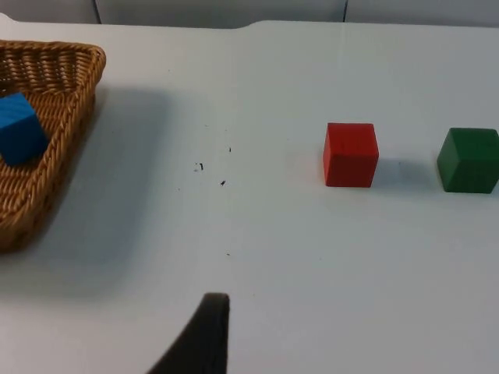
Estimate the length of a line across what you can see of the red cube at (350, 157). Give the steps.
Real size ≈ 6.7 cm
Endpoints: (350, 186), (351, 123)
Apparent size = √((351 - 350)² + (186 - 123)²) = 63 px
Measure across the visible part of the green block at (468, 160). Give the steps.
Real size ≈ 6.7 cm
Endpoints: (468, 128), (468, 192)
Apparent size = 192 - 128 = 64 px
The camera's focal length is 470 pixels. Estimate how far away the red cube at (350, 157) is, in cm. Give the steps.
Depth = focal length × real size / apparent size = 470 × 6.7 / 63 = 50.0 cm
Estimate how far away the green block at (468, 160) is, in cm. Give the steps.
Depth = focal length × real size / apparent size = 470 × 6.7 / 64 = 49.2 cm
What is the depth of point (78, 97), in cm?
52.5
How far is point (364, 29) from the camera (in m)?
0.729
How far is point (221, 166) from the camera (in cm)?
54.3
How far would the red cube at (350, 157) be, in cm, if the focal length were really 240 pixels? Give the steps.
Depth = focal length × real size / apparent size = 240 × 6.7 / 63 = 25.5 cm
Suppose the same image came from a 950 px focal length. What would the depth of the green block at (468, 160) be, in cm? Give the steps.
Depth = focal length × real size / apparent size = 950 × 6.7 / 64 = 99.5 cm
